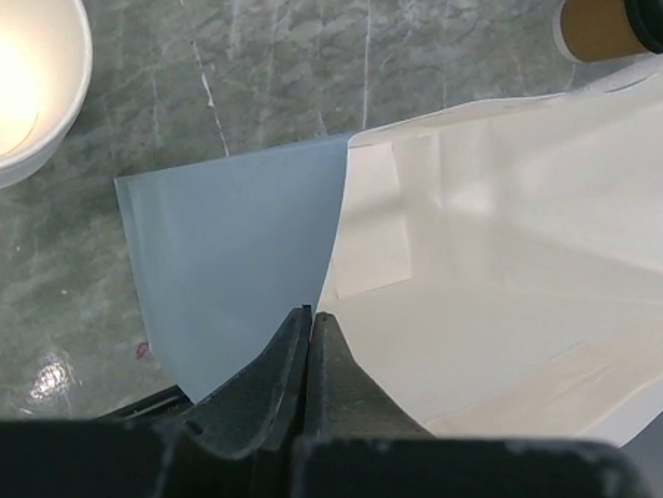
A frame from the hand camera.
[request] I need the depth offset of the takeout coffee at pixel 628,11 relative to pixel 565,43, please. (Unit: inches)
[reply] -3.0 in
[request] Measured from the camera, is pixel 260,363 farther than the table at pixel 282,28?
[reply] no
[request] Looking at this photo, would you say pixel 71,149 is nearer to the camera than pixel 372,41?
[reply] yes
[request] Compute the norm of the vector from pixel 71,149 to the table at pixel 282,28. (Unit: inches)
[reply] 6.6 in
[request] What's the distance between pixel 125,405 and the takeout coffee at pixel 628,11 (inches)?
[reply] 18.6 in
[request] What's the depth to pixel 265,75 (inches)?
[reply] 15.9 in
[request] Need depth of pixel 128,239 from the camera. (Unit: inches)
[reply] 14.2 in
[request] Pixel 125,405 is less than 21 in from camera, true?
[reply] yes
